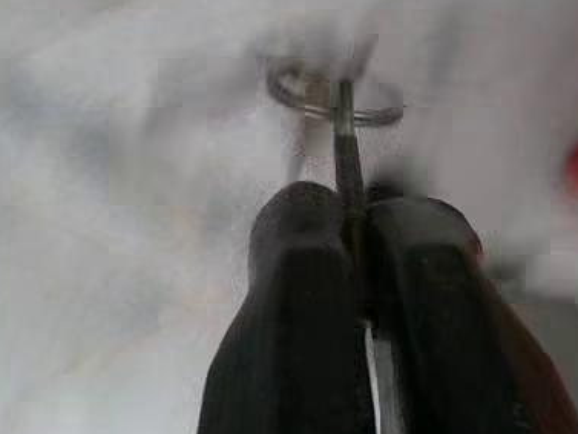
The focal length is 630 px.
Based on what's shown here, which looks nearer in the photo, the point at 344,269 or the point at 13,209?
the point at 344,269

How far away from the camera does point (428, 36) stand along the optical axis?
2.067ft

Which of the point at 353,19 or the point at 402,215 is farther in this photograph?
the point at 353,19

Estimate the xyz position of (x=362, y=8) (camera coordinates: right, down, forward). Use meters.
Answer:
(0.076, -0.217, 0.632)

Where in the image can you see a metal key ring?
(336, 95)

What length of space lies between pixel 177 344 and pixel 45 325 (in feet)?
0.450

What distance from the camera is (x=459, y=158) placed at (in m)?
0.632

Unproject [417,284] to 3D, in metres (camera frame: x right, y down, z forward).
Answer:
(0.014, 0.007, 0.069)

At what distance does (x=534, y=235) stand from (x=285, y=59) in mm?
313

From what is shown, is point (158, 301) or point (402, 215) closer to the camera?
point (402, 215)

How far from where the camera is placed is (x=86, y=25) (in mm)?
644

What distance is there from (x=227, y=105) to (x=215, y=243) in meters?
0.142

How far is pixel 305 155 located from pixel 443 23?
198mm

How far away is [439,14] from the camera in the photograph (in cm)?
62.9

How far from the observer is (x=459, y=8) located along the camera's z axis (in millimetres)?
629

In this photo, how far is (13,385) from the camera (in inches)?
25.87

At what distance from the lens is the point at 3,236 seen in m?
0.652

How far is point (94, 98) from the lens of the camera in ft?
2.115
